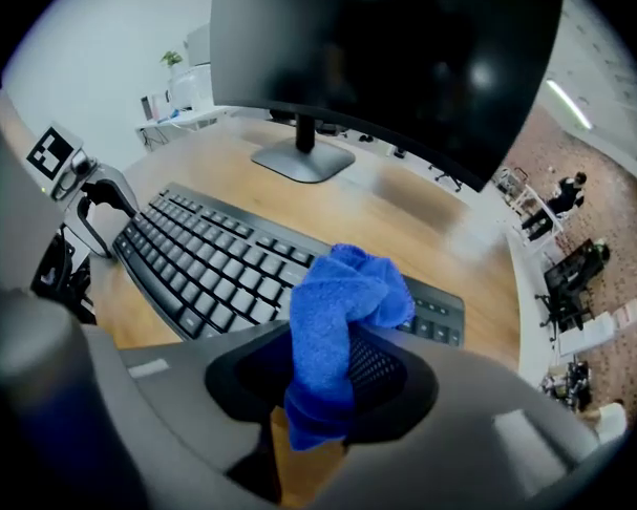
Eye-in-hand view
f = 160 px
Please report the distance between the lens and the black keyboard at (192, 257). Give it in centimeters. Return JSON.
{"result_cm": 13.6}
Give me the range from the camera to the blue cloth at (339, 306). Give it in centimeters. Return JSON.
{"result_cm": 8.0}
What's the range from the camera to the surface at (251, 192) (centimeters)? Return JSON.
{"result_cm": 22.0}
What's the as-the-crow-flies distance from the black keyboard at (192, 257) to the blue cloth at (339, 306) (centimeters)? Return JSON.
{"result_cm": 15.0}
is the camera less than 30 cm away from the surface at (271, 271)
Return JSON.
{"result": true}
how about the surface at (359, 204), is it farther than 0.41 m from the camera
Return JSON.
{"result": false}
